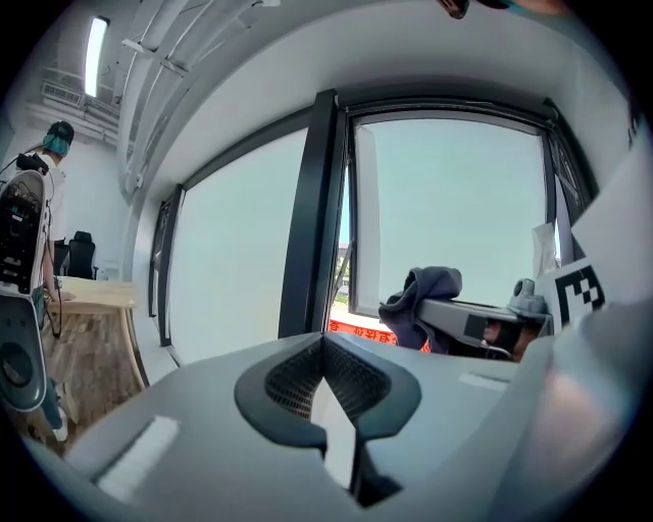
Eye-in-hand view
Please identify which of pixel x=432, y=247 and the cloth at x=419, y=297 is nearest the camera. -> cloth at x=419, y=297
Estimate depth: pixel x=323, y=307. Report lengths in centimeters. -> 35.2
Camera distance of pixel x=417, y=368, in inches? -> 2.3
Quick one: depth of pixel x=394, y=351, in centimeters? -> 7.6
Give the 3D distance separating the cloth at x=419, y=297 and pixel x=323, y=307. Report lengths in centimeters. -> 24.1
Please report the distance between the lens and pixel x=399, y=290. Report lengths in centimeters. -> 54.8
